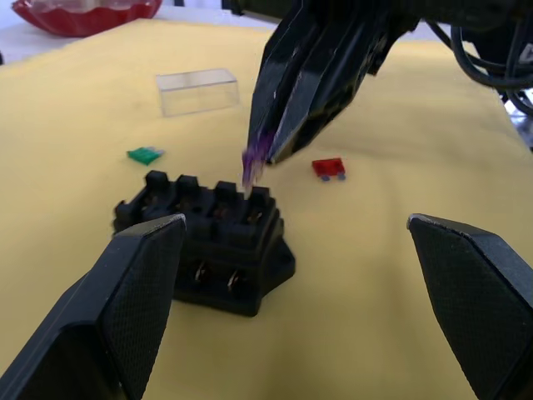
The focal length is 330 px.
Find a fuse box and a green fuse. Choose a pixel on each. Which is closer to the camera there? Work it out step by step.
Fuse box: pixel (206, 242), depth ≈ 13.4 cm
Green fuse: pixel (146, 156), depth ≈ 23.3 cm
Comparison: 13.4 < 23.3
Answer: fuse box
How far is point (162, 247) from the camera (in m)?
0.08
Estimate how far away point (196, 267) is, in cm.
14.1
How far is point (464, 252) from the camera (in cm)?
7.4
